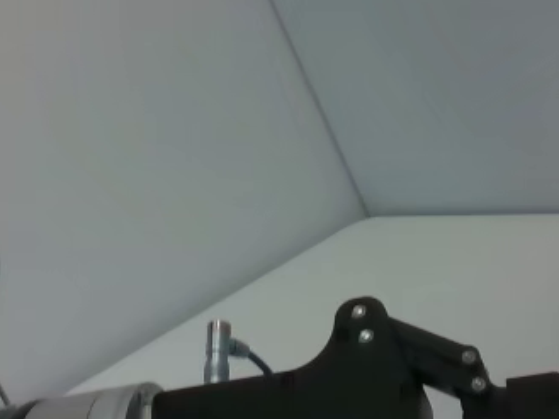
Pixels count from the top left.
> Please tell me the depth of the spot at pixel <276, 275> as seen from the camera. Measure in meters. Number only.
0.92
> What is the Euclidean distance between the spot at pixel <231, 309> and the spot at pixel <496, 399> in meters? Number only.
0.56
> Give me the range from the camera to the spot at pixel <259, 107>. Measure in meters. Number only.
0.94
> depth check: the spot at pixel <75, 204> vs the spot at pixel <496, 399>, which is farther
spot at pixel <75, 204>
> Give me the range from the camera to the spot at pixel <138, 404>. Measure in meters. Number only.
0.33
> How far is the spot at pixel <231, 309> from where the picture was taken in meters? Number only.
0.88
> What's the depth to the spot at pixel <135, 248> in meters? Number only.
0.88
